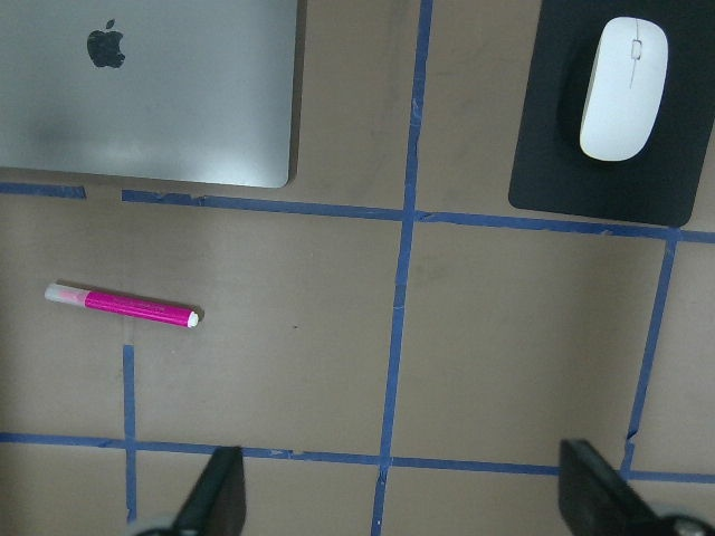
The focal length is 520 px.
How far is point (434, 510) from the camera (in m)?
0.523
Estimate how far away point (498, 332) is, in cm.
48.1
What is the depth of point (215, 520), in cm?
11.8
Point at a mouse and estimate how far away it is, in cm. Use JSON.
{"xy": [629, 69], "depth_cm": 41.0}
